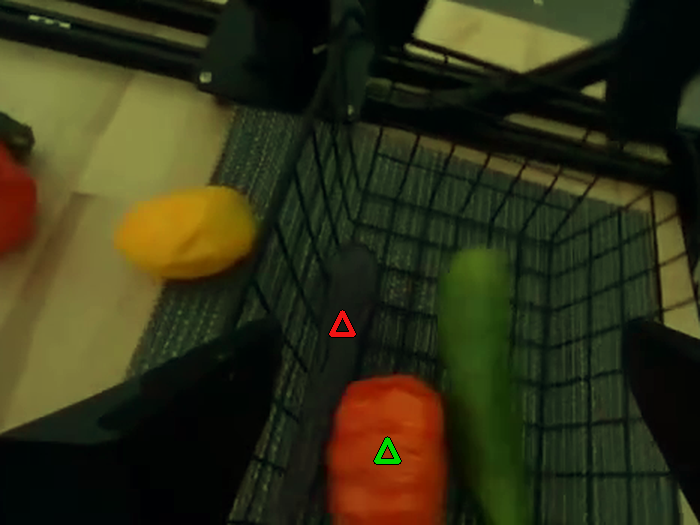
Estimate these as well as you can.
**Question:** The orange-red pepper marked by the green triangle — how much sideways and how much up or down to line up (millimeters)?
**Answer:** left: 25 millimetres, down: 109 millimetres

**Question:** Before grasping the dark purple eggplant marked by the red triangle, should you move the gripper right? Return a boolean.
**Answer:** false

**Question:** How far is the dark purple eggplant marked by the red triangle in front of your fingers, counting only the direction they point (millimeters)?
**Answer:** 190 millimetres

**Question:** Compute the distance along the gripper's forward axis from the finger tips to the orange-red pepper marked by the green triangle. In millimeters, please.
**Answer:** 89 millimetres

